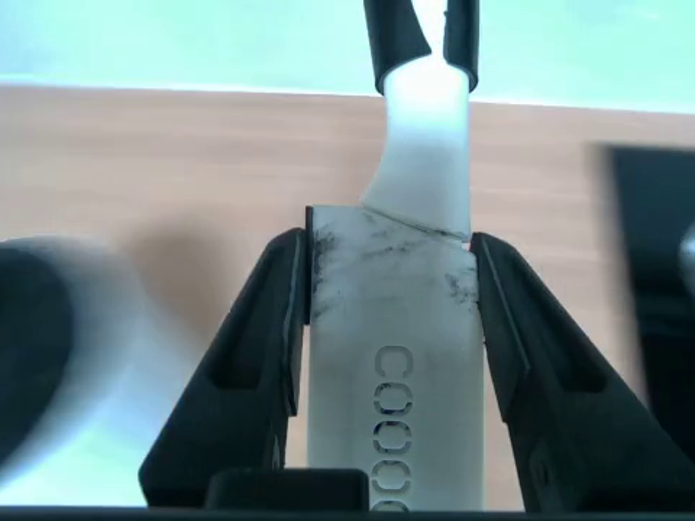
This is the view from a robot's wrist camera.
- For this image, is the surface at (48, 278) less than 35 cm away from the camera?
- yep
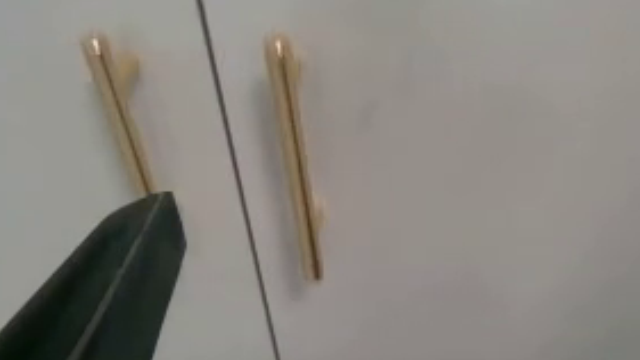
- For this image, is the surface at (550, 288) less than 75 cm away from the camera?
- yep
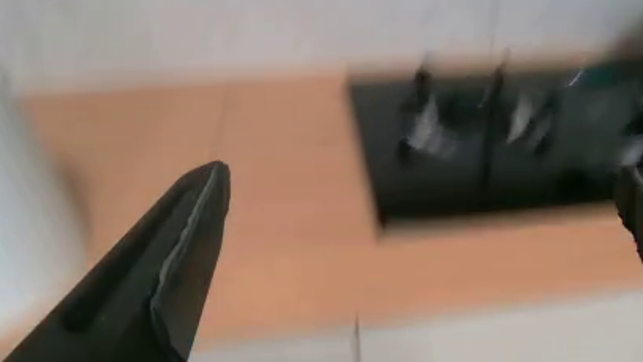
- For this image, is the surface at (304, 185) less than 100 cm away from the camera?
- yep
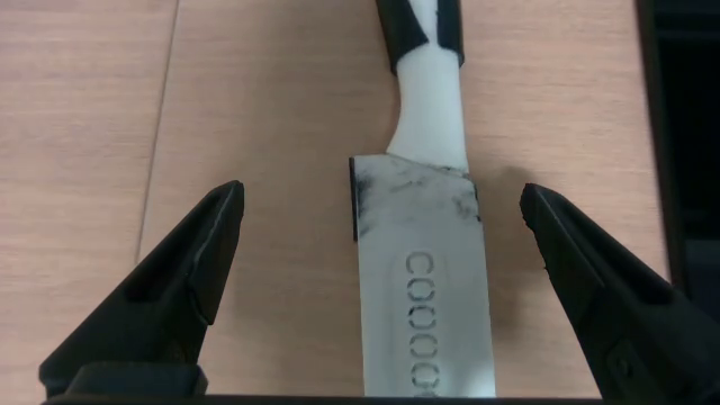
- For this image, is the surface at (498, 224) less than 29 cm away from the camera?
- yep
